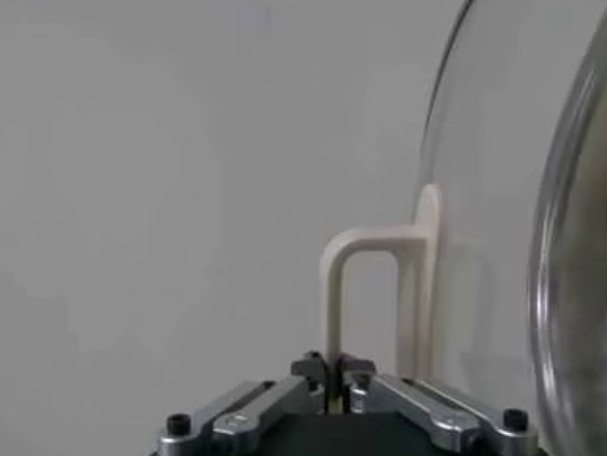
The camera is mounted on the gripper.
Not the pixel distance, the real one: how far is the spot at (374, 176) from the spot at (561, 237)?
0.255 m
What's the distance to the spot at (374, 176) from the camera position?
0.545 m
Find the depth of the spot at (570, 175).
0.306 m
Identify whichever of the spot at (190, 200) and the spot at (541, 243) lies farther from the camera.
the spot at (190, 200)
